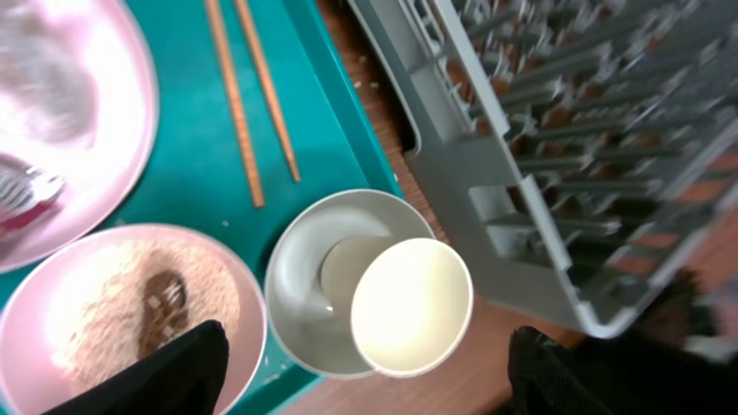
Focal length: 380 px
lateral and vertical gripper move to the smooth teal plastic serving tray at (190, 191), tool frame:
0.11 m left and 0.02 m down
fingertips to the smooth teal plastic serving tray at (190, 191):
0.18 m
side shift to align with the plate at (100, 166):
0.15 m left
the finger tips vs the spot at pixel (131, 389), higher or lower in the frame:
higher
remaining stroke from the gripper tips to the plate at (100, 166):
0.13 m
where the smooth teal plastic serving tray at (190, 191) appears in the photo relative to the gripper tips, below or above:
above
